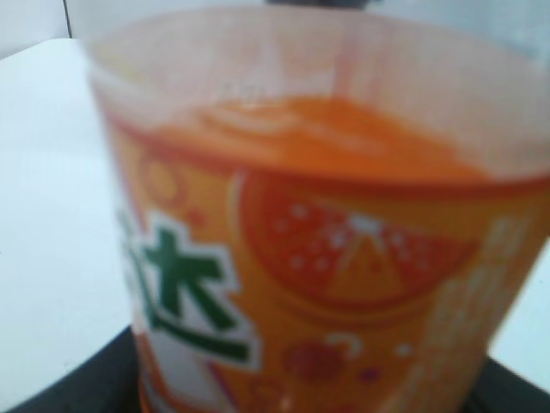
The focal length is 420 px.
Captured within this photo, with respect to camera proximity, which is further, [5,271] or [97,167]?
[97,167]

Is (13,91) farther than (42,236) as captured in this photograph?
Yes

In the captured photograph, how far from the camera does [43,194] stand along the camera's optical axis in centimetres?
31.1

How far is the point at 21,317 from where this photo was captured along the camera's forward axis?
0.723 feet

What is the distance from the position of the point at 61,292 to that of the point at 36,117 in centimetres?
24.3

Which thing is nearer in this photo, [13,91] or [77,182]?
[77,182]

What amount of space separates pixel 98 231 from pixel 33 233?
4.0 cm

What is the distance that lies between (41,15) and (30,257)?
507mm

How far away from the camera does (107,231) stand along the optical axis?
0.281 meters

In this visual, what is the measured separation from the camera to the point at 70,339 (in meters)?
0.212

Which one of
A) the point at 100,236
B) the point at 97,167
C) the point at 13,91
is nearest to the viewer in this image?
the point at 100,236

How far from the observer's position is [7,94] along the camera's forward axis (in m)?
0.448

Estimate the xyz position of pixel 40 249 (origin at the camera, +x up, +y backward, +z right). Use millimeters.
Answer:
(-35, -263, -144)

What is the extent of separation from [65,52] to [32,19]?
99mm

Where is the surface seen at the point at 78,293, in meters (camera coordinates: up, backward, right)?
(-0.056, -0.236, -0.109)

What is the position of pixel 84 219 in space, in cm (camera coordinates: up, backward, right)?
(-1.9, -28.9, -12.9)

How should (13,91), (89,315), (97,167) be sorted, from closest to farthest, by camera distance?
(89,315) → (97,167) → (13,91)

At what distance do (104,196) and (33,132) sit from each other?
0.133m

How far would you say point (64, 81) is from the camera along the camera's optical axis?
1.608 feet

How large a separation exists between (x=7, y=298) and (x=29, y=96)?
11.51 inches

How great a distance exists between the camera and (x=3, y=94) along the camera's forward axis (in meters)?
0.447

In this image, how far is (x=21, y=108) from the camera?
1.389 ft

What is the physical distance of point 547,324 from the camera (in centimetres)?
24.0
